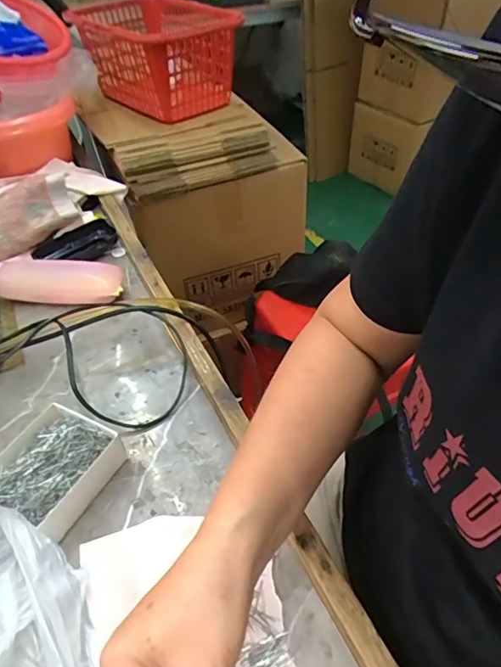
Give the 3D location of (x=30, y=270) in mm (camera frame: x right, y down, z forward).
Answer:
(-259, -74, 582)

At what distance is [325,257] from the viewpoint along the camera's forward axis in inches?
31.07

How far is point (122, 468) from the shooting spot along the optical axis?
444mm

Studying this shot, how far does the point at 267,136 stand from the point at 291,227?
0.572 ft

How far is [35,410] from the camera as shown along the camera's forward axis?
0.488 meters

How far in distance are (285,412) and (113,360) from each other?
272 mm

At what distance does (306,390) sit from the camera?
34.2 cm

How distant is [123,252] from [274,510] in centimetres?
48.0

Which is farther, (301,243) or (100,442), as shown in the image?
(301,243)

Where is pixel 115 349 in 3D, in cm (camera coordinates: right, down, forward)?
(-15.1, 1.8, 54.8)

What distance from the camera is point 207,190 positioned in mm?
801

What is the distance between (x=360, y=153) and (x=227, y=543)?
6.278 ft

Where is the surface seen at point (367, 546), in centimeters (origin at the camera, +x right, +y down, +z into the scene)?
(9.2, 16.9, 37.7)

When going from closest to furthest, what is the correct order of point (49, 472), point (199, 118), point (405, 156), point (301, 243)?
point (49, 472) < point (199, 118) < point (301, 243) < point (405, 156)

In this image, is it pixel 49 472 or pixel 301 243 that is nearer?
pixel 49 472

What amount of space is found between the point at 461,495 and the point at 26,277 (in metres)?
0.518

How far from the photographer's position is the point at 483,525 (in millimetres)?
240

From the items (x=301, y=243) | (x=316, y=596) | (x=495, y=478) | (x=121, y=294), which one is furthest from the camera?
(x=301, y=243)

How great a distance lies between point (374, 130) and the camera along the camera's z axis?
73.03 inches

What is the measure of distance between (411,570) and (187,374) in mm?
285

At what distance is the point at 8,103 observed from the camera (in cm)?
64.8

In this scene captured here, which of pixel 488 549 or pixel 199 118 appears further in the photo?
pixel 199 118

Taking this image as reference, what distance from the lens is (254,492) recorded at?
0.933ft
